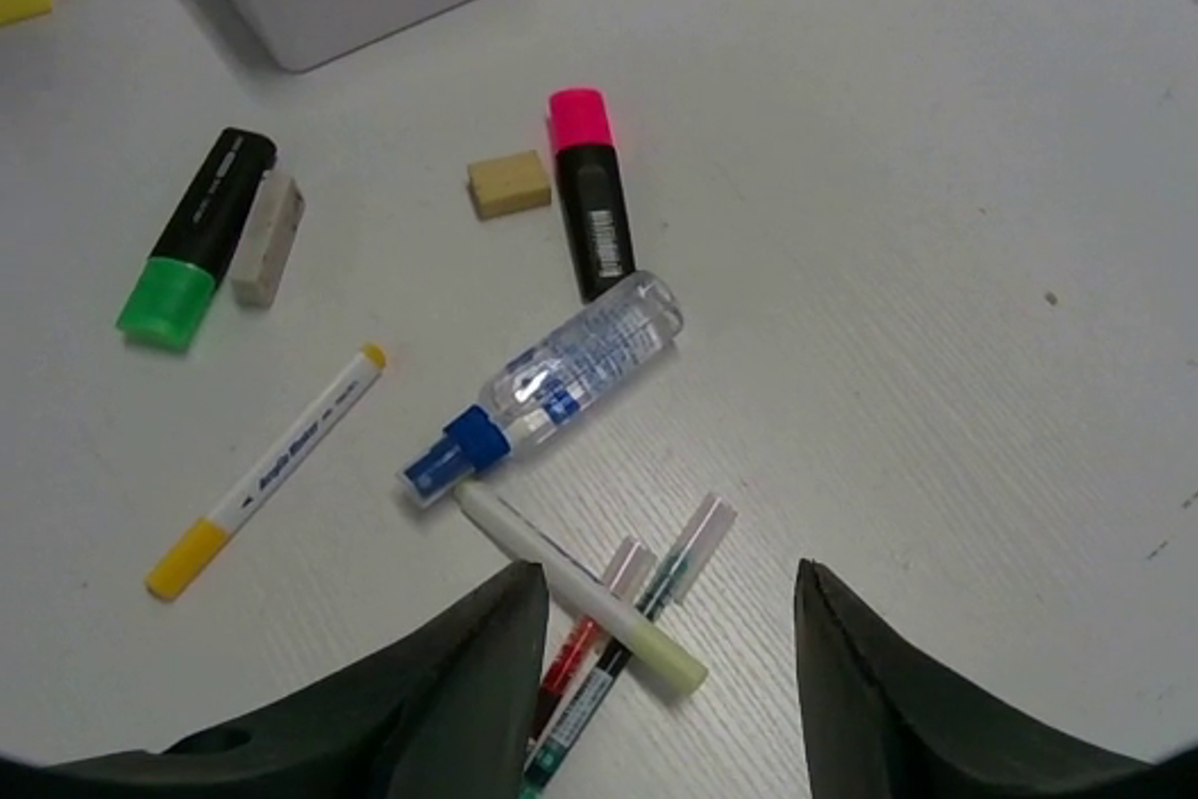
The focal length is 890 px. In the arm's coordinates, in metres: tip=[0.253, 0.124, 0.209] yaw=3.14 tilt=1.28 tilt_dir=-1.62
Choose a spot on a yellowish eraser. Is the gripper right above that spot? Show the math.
Yellowish eraser: at (511, 182)
Where the gripper would land: (613, 728)
Gap right in the image ≈ -0.056 m
Gap up in the image ≈ 0.231 m
Image right, in the arm's axes = (cos(yaw), sin(yaw)) = (cos(3.14), sin(3.14)) = (-1.000, 0.002)
Image up, in the arm's axes = (-sin(yaw), cos(yaw)) = (-0.002, -1.000)
Move = gap right × image right + gap up × image up = -0.056 × (-1.000, 0.002) + 0.231 × (-0.002, -1.000) = (0.056, -0.231) m
New position = tip + move = (0.253, 0.124) + (0.056, -0.231) = (0.309, -0.107) m
Distance to move = √(0.056² + (-0.231)²) = 0.238 m
Lined up (within 0.02 m)? 0.238 ≥ 0.02, so no
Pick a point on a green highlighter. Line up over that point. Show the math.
Green highlighter: at (169, 303)
Where the gripper would land: (613, 728)
Gap right in the image ≈ -0.183 m
Gap up in the image ≈ 0.157 m
Image right, in the arm's axes = (cos(yaw), sin(yaw)) = (cos(3.14), sin(3.14)) = (-1.000, 0.002)
Image up, in the arm's axes = (-sin(yaw), cos(yaw)) = (-0.002, -1.000)
Move = gap right × image right + gap up × image up = -0.183 × (-1.000, 0.002) + 0.157 × (-0.002, -1.000) = (0.183, -0.157) m
New position = tip + move = (0.253, 0.124) + (0.183, -0.157) = (0.436, -0.033) m
Distance to move = √(0.183² + (-0.157)²) = 0.241 m
Lined up before the move (within 0.02 m)? 0.241 ≥ 0.02, so no
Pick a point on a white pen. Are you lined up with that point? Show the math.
White pen: at (507, 527)
Where the gripper would land: (613, 728)
Gap right in the image ≈ -0.044 m
Gap up in the image ≈ 0.072 m
Image right, in the arm's axes = (cos(yaw), sin(yaw)) = (cos(3.14), sin(3.14)) = (-1.000, 0.002)
Image up, in the arm's axes = (-sin(yaw), cos(yaw)) = (-0.002, -1.000)
Move = gap right × image right + gap up × image up = -0.044 × (-1.000, 0.002) + 0.072 × (-0.002, -1.000) = (0.044, -0.072) m
New position = tip + move = (0.253, 0.124) + (0.044, -0.072) = (0.297, 0.052) m
Distance to move = √(0.044² + (-0.072)²) = 0.084 m
Lined up (within 0.02 m)? 0.084 ≥ 0.02, so no
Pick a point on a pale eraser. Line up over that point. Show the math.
Pale eraser: at (268, 232)
Where the gripper would land: (613, 728)
Gap right in the image ≈ -0.150 m
Gap up in the image ≈ 0.190 m
Image right, in the arm's axes = (cos(yaw), sin(yaw)) = (cos(3.14), sin(3.14)) = (-1.000, 0.002)
Image up, in the arm's axes = (-sin(yaw), cos(yaw)) = (-0.002, -1.000)
Move = gap right × image right + gap up × image up = -0.150 × (-1.000, 0.002) + 0.190 × (-0.002, -1.000) = (0.150, -0.190) m
New position = tip + move = (0.253, 0.124) + (0.150, -0.190) = (0.403, -0.066) m
Distance to move = √(0.150² + (-0.190)²) = 0.242 m
Lined up before the move (within 0.02 m)? 0.242 ≥ 0.02, so no
